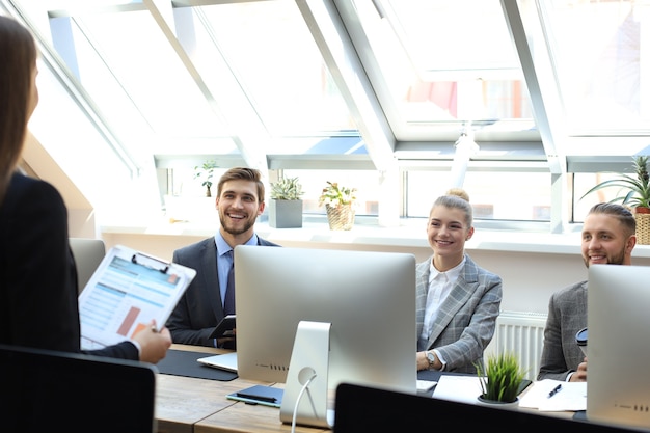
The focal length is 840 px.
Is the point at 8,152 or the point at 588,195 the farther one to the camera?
the point at 588,195

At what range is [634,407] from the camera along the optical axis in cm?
202

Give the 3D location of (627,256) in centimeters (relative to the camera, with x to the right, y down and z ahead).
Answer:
(109, 15, 301)

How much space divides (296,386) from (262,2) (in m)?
2.96

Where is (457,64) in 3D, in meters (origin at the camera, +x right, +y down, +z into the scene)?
(0.71, -0.81, 4.47)

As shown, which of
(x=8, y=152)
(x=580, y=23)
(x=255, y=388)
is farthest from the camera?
(x=580, y=23)

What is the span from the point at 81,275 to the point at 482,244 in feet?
6.91

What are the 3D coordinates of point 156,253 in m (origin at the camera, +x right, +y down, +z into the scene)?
(-1.04, 0.23, 5.18)

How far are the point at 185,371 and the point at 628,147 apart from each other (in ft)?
8.75

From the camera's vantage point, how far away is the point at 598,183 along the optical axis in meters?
4.46

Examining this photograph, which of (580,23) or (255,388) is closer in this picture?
(255,388)

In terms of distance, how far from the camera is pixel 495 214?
4.71 metres

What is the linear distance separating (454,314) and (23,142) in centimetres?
201

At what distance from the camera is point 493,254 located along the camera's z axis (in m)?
4.32

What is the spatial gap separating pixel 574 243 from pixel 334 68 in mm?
1481

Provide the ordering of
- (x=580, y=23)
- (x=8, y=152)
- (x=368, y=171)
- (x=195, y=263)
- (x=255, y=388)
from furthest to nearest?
(x=368, y=171) > (x=580, y=23) > (x=195, y=263) > (x=255, y=388) > (x=8, y=152)

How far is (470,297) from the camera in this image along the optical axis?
3.17 meters

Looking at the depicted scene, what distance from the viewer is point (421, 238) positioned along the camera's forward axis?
434 cm

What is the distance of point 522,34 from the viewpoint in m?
3.69

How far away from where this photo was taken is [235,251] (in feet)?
8.09

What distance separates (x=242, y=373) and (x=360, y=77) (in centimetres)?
238

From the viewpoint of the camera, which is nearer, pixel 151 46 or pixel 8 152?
pixel 8 152

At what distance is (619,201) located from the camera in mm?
4477
